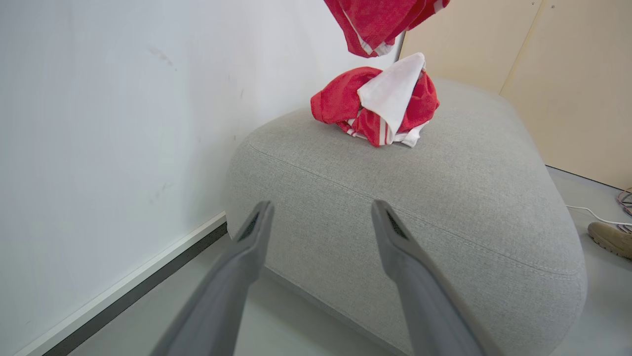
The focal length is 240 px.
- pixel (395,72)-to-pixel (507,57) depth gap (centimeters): 80.0
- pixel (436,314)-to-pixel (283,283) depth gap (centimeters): 43.0
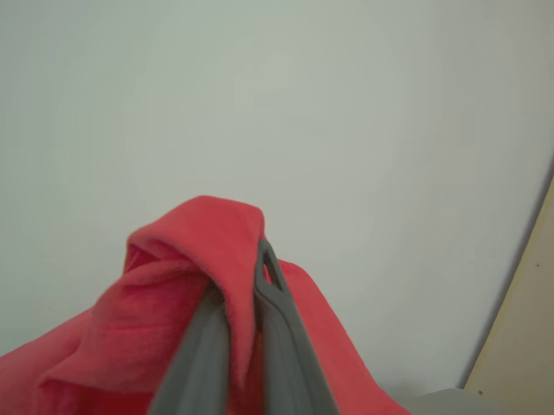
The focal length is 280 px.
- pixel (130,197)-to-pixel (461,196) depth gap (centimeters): 33.7
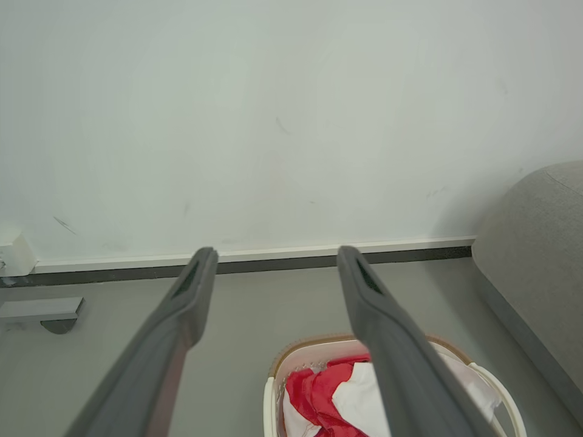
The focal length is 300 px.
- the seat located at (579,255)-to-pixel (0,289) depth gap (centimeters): 17.3
